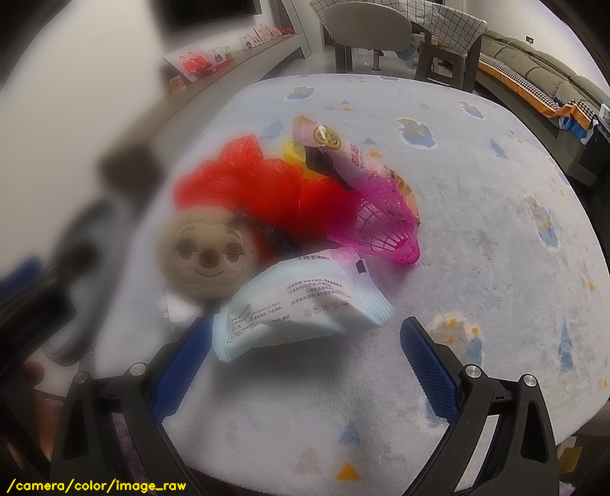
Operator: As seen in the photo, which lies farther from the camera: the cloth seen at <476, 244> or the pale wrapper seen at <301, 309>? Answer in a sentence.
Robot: Between the cloth seen at <476, 244> and the pale wrapper seen at <301, 309>, the greater distance from the camera belongs to the cloth.
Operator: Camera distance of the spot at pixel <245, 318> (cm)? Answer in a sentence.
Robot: The depth of the spot at pixel <245, 318> is 12.3 cm.
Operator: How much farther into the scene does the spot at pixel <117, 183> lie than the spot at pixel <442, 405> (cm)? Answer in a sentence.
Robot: The depth of the spot at pixel <117, 183> exceeds that of the spot at pixel <442, 405> by 59.7 cm.
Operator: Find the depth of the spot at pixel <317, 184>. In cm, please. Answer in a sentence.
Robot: The camera's distance to the spot at pixel <317, 184> comes out to 16.3 cm.
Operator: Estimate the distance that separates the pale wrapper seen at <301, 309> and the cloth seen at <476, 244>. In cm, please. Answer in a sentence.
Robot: The cloth seen at <476, 244> lies at a distance from the pale wrapper seen at <301, 309> of about 17.4 cm.
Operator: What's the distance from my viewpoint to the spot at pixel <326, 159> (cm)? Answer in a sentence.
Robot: The camera's distance to the spot at pixel <326, 159> comes out to 13.2 cm.
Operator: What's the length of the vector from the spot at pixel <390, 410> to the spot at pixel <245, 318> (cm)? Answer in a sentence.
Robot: Going straight from the spot at pixel <390, 410> to the spot at pixel <245, 318> covers 11.0 cm.
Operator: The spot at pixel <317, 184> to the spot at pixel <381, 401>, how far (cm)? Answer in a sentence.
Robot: In the real scene, the spot at pixel <317, 184> and the spot at pixel <381, 401> are separated by 15.6 cm, point to point.
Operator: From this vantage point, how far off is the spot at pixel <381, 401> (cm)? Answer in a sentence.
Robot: In this image, the depth of the spot at pixel <381, 401> is roughly 12.7 cm.
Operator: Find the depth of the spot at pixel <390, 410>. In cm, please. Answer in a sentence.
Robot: The spot at pixel <390, 410> sits 12.3 cm from the camera.
